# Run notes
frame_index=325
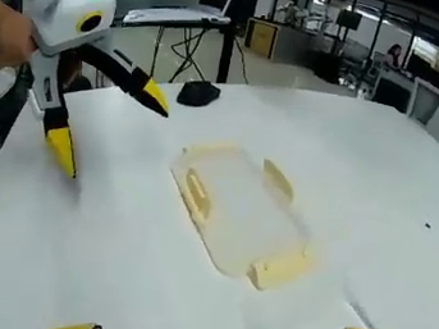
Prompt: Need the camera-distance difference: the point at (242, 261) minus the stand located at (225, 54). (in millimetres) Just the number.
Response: -620

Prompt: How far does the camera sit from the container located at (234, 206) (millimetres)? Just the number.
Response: 285

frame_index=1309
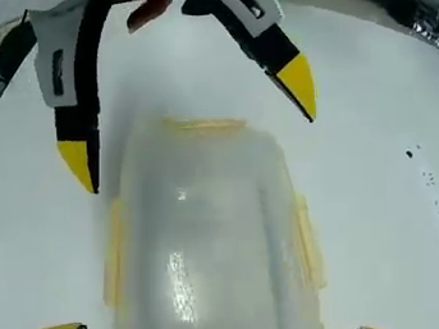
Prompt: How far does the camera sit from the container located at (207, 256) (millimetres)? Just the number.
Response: 207

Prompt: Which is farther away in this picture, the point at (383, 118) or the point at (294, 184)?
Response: point at (383, 118)

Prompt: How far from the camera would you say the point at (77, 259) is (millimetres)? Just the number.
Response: 195

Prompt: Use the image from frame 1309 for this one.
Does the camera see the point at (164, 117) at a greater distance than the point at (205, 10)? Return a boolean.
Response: false

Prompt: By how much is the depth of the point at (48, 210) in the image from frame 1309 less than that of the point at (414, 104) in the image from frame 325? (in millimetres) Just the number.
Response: 1277

